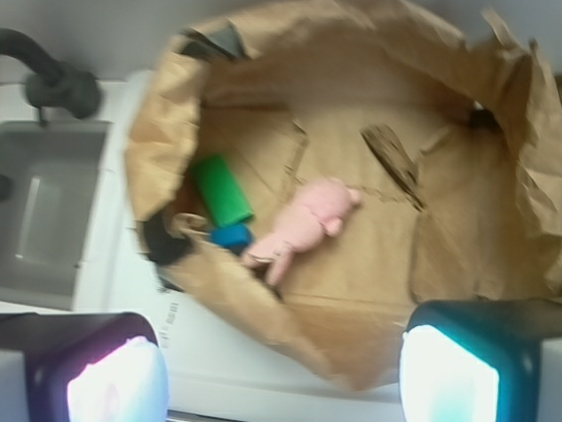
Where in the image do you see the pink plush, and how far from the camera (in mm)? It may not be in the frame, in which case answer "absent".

x=307, y=222, 231 mm

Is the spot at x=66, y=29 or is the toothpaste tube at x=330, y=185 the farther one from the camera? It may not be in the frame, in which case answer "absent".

absent

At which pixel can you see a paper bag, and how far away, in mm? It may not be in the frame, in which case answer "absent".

x=525, y=123, 180 mm

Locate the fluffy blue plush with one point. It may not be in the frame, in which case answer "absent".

absent

